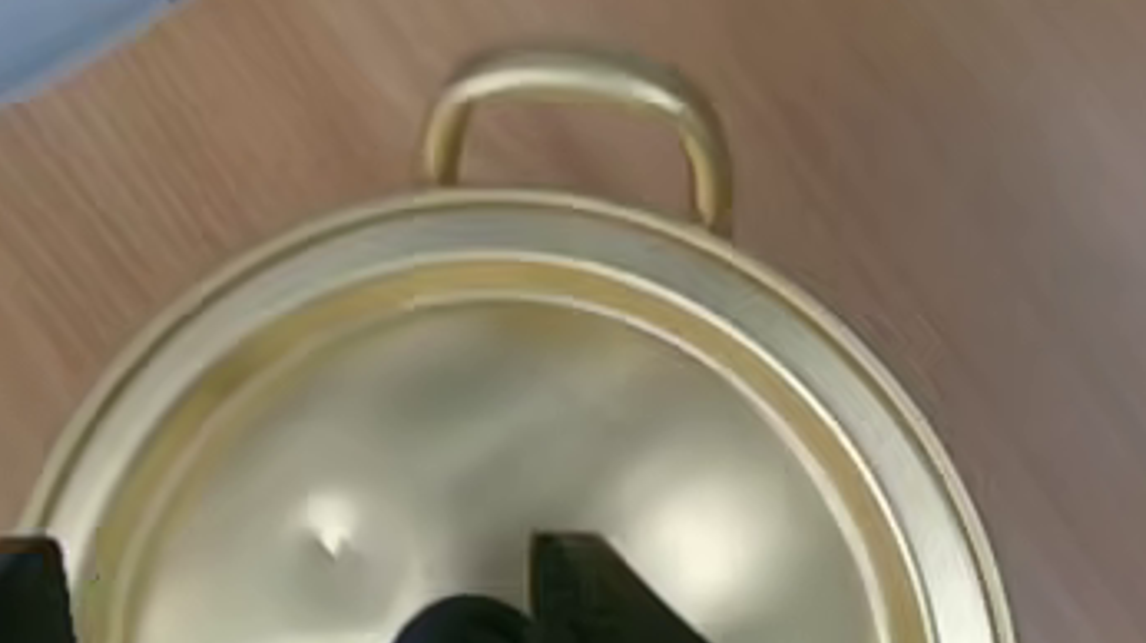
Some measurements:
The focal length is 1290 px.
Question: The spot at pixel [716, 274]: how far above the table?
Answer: about 7.1 centimeters

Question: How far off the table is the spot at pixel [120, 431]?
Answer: about 7.1 centimeters

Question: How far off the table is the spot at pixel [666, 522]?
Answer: about 6.7 centimeters

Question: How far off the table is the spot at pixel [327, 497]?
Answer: about 6.5 centimeters

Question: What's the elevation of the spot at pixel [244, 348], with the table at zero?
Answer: about 7.2 centimeters

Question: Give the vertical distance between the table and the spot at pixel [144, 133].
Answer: about 0.0 centimeters

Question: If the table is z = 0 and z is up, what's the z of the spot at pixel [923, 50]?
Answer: about 0.0 centimeters

